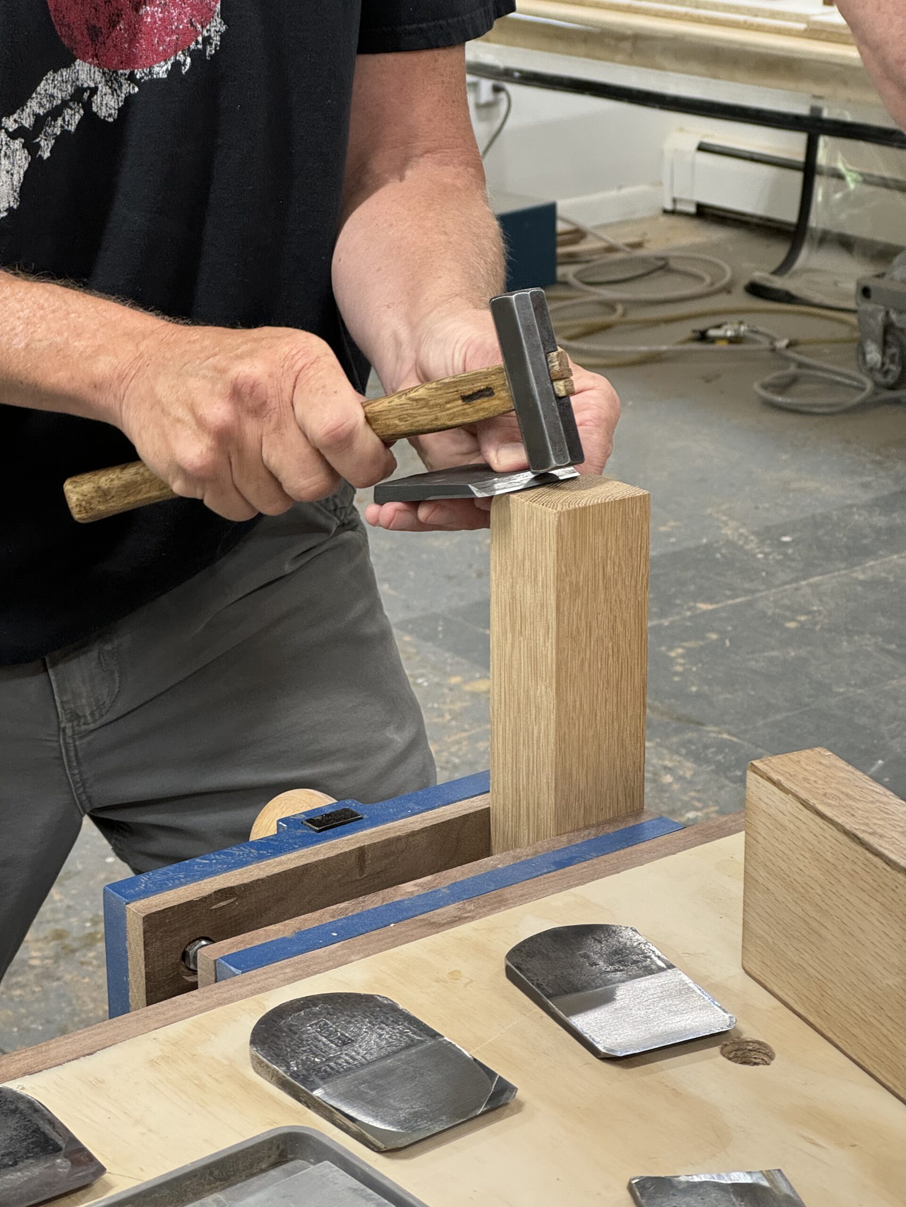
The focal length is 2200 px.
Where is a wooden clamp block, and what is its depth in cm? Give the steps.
Location: (281, 881)
Opposite edges: (108, 950), (484, 802)
Apparent size = √((484 - 108)² + (950 - 802)²) = 404 px
Real size ≈ 19.1 cm
Distance = focal length × real size / apparent size = 2200 × 19.1 / 404 = 104.0 cm
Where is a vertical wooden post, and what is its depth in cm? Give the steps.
Location: (566, 657)
Opposite edges: (556, 834), (577, 479)
Apparent size = √((577 - 556)² + (834 - 479)²) = 356 px
Real size ≈ 16.4 cm
Distance = focal length × real size / apparent size = 2200 × 16.4 / 356 = 101.3 cm
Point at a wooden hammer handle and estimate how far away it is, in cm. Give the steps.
Location: (378, 417)
Opposite edges: (67, 500), (566, 369)
Apparent size = √((566 - 67)² + (500 - 369)²) = 516 px
Real size ≈ 24.3 cm
Distance = focal length × real size / apparent size = 2200 × 24.3 / 516 = 103.6 cm
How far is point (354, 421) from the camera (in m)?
1.03
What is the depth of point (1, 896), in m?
1.22
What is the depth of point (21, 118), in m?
1.11
